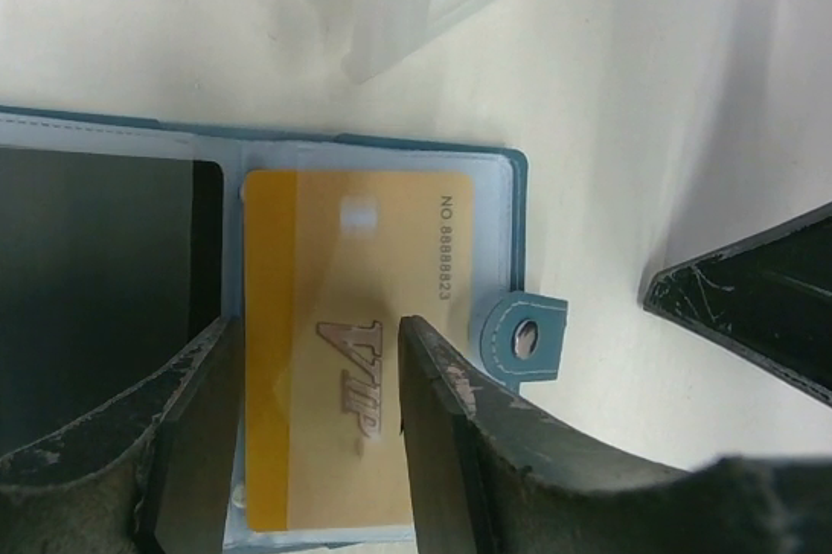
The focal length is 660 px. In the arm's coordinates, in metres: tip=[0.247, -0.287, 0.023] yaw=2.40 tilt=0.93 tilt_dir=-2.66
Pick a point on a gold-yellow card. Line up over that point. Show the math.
Gold-yellow card: pixel (358, 236)
Where the gripper would land: (311, 330)
Gap right in the image: about 0.012 m
Gap up in the image: about 0.021 m
Image right, in the arm's axes = (cos(yaw), sin(yaw)) = (cos(2.40), sin(2.40)) = (-0.737, 0.675)
Image up, in the arm's axes = (-sin(yaw), cos(yaw)) = (-0.675, -0.737)
Move = gap right * image right + gap up * image up = 0.012 * (-0.737, 0.675) + 0.021 * (-0.675, -0.737) = (-0.023, -0.007) m
Goal = tip + move = (0.247, -0.287) + (-0.023, -0.007) = (0.224, -0.294) m
Length of the move = sqrt((-0.023)^2 + (-0.007)^2) = 0.024 m
Lined up before the move (within 0.02 m)? 0.024 >= 0.02, so no
